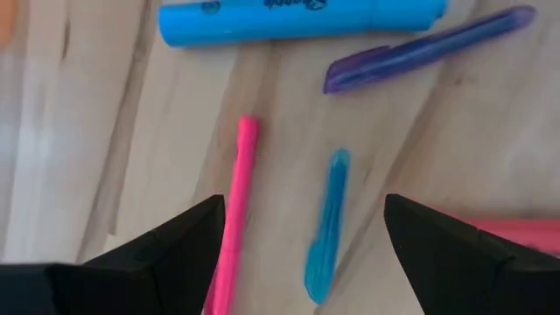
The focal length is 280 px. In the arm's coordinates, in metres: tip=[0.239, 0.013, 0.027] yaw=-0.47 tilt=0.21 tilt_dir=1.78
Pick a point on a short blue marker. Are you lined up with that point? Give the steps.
Short blue marker: pixel (325, 228)
Spot straight below the gripper: (312, 181)
Error right in the image ≈ 0.008 m
Error up in the image ≈ -0.027 m
Image right, in the arm's axes = (cos(yaw), sin(yaw)) = (cos(-0.47), sin(-0.47)) = (0.892, -0.453)
Image up, in the arm's axes = (-sin(yaw), cos(yaw)) = (0.453, 0.892)
Move = error right × image right + error up × image up = 0.008 × (0.892, -0.453) + (-0.027) × (0.453, 0.892) = (-0.005, -0.028) m
Goal = tip + move = (0.239, 0.013) + (-0.005, -0.028) = (0.234, -0.015) m
Distance to move = √((-0.005)² + (-0.028)²) = 0.028 m
Lined up (within 0.02 m)? 0.028 ≥ 0.02, so no
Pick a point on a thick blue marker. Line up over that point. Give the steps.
Thick blue marker: pixel (297, 20)
Spot straight below the gripper: (312, 181)
Error right in the image ≈ -0.006 m
Error up in the image ≈ 0.074 m
Image right, in the arm's axes = (cos(yaw), sin(yaw)) = (cos(-0.47), sin(-0.47)) = (0.892, -0.453)
Image up, in the arm's axes = (-sin(yaw), cos(yaw)) = (0.453, 0.892)
Move = error right × image right + error up × image up = -0.006 × (0.892, -0.453) + 0.074 × (0.453, 0.892) = (0.028, 0.069) m
Goal = tip + move = (0.239, 0.013) + (0.028, 0.069) = (0.267, 0.082) m
Distance to move = √(0.028² + 0.069²) = 0.074 m
Lined up already (within 0.02 m)? 0.074 ≥ 0.02, so no
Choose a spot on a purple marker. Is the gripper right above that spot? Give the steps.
Purple marker: pixel (428, 48)
Spot straight below the gripper: (312, 181)
Error right in the image ≈ 0.051 m
Error up in the image ≈ 0.064 m
Image right, in the arm's axes = (cos(yaw), sin(yaw)) = (cos(-0.47), sin(-0.47)) = (0.892, -0.453)
Image up, in the arm's axes = (-sin(yaw), cos(yaw)) = (0.453, 0.892)
Move = error right × image right + error up × image up = 0.051 × (0.892, -0.453) + 0.064 × (0.453, 0.892) = (0.074, 0.034) m
Goal = tip + move = (0.239, 0.013) + (0.074, 0.034) = (0.313, 0.047) m
Distance to move = √(0.074² + 0.034²) = 0.081 m
Lined up (within 0.02 m)? 0.081 ≥ 0.02, so no
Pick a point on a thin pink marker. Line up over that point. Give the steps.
Thin pink marker: pixel (233, 218)
Spot straight below the gripper: (312, 181)
Error right in the image ≈ -0.043 m
Error up in the image ≈ -0.022 m
Image right, in the arm's axes = (cos(yaw), sin(yaw)) = (cos(-0.47), sin(-0.47)) = (0.892, -0.453)
Image up, in the arm's axes = (-sin(yaw), cos(yaw)) = (0.453, 0.892)
Move = error right × image right + error up × image up = -0.043 × (0.892, -0.453) + (-0.022) × (0.453, 0.892) = (-0.048, 0.000) m
Goal = tip + move = (0.239, 0.013) + (-0.048, 0.000) = (0.191, 0.013) m
Distance to move = √((-0.048)² + 0.000²) = 0.048 m
Lined up already (within 0.02 m)? 0.048 ≥ 0.02, so no
